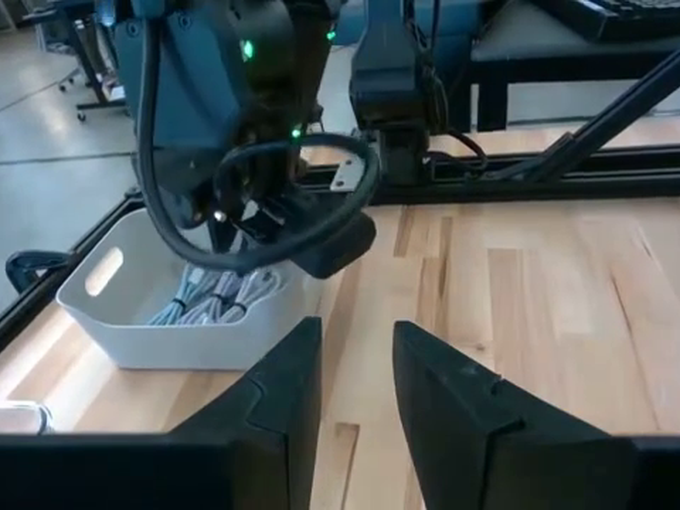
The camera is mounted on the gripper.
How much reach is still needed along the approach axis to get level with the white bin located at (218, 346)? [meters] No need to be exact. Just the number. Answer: 0.19
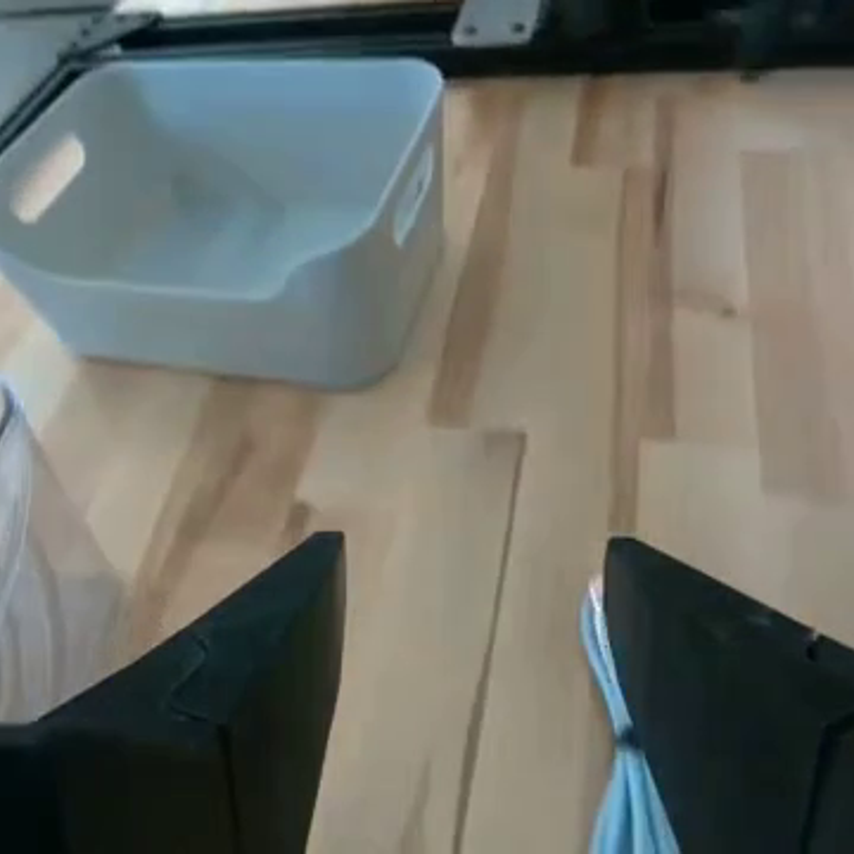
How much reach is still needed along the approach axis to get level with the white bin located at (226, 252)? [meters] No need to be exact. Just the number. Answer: 0.32
